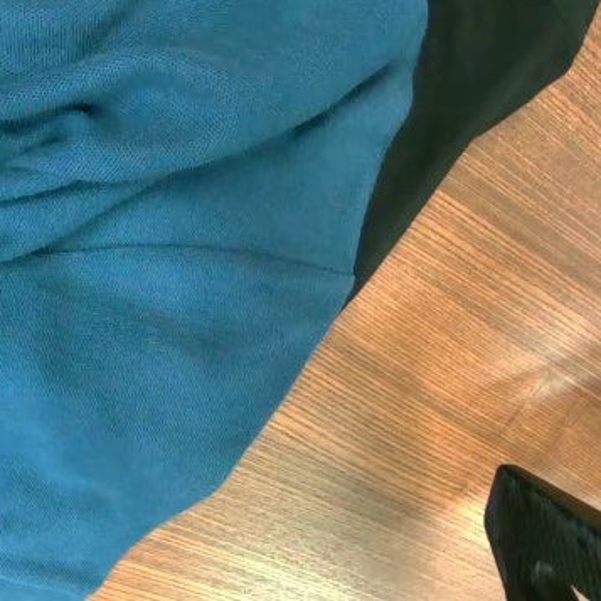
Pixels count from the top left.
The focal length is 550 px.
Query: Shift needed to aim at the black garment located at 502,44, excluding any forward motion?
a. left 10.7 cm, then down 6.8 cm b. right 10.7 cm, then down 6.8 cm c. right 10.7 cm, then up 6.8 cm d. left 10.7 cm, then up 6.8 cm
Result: c. right 10.7 cm, then up 6.8 cm
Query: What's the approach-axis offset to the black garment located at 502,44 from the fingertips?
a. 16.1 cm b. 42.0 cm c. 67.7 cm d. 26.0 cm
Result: a. 16.1 cm
